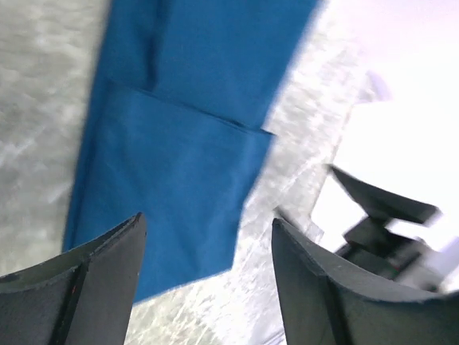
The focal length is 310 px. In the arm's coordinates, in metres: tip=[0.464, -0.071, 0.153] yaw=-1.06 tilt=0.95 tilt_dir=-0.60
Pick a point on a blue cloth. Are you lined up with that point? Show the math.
Blue cloth: pixel (192, 65)
Where the gripper would land if it went straight down: (63, 149)
Gap right in the image: about 0.127 m
Gap up in the image: about 0.046 m
Image right, in the arm's axes = (cos(yaw), sin(yaw)) = (cos(-1.06), sin(-1.06)) = (0.489, -0.872)
Image up, in the arm's axes = (-sin(yaw), cos(yaw)) = (0.872, 0.489)
Move = gap right * image right + gap up * image up = 0.127 * (0.489, -0.872) + 0.046 * (0.872, 0.489) = (0.102, -0.088) m
Goal = tip + move = (0.464, -0.071) + (0.102, -0.088) = (0.566, -0.159) m
Length of the move = sqrt(0.102^2 + (-0.088)^2) = 0.135 m
Lined up (within 0.02 m)? 0.135 >= 0.02, so no
